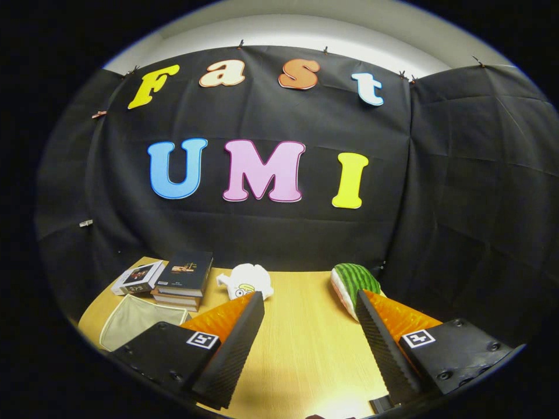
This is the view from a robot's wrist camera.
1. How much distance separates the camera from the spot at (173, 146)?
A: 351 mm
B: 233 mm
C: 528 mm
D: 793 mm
D
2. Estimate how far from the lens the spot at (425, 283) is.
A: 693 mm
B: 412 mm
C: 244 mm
A
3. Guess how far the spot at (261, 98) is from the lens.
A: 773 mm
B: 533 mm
A
